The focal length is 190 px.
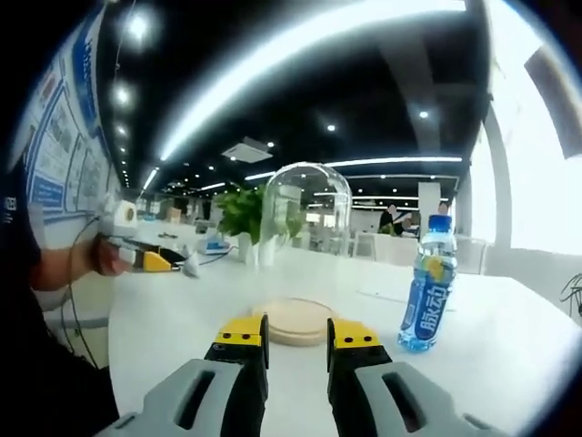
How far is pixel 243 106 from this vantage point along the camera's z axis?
8.558 feet

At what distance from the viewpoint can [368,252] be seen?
2057 millimetres

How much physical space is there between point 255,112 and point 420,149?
3.19 m

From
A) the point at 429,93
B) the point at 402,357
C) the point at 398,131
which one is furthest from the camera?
the point at 398,131

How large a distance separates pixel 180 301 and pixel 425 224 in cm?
457.5

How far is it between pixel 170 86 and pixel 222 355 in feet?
10.84

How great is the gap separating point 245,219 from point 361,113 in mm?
2814

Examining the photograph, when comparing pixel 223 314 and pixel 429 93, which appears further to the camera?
pixel 429 93

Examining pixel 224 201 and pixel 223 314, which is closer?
pixel 223 314

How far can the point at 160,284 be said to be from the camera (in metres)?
0.36

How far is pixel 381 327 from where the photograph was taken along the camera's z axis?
294mm

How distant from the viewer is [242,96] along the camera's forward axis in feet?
7.72

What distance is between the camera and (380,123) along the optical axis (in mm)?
2681

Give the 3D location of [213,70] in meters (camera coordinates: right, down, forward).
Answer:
(-1.122, -1.990, 1.711)

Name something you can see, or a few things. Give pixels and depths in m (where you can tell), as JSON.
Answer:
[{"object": "potted plant", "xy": [241, 218], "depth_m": 0.654}, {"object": "blue-labelled Mizone bottle", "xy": [427, 287], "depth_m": 0.209}, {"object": "clear glass dome cover", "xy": [306, 205]}, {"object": "white table", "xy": [182, 319], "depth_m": 0.245}]

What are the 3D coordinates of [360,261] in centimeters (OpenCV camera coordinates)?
(35.8, 22.4, 107.0)

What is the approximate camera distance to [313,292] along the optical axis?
0.49 meters

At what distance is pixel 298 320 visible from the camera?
0.29m
